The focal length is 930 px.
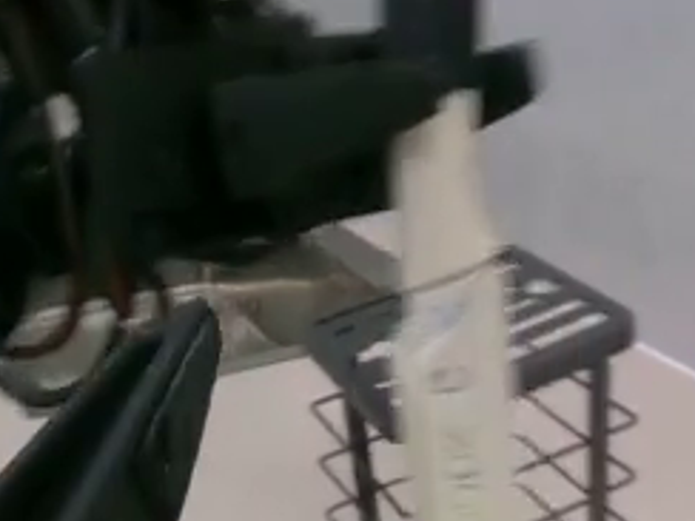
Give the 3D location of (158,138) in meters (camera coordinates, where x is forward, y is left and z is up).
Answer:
(0.219, 0.041, 0.026)

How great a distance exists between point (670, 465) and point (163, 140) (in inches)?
19.75

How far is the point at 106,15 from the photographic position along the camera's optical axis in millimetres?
276

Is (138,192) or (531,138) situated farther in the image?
(531,138)

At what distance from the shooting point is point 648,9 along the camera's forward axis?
0.781 metres

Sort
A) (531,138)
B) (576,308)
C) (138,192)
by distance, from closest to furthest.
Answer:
(138,192)
(576,308)
(531,138)

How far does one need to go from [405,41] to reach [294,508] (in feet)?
1.593

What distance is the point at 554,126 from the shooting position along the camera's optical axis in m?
0.940

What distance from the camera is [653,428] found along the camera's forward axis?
661 millimetres

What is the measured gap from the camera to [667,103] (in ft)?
2.570

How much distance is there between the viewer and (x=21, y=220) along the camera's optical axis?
320mm

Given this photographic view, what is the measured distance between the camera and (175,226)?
228mm

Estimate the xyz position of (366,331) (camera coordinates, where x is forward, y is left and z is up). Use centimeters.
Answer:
(41.5, -0.9, -3.2)

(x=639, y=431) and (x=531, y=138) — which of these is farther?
(x=531, y=138)

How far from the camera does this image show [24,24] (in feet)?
0.945

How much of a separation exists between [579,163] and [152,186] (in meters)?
0.743

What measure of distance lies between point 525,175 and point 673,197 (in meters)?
0.229
